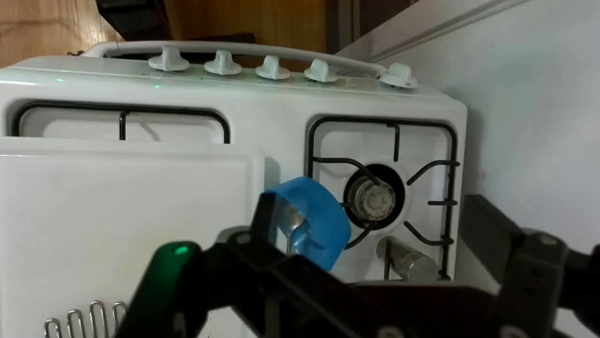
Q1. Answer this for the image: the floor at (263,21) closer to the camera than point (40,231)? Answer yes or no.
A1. No.

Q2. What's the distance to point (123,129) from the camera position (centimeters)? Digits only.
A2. 40

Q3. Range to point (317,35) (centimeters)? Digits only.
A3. 139

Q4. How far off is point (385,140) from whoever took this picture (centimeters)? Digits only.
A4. 50

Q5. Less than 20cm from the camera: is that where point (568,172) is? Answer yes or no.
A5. No.

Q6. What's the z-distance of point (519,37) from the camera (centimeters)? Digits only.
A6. 48

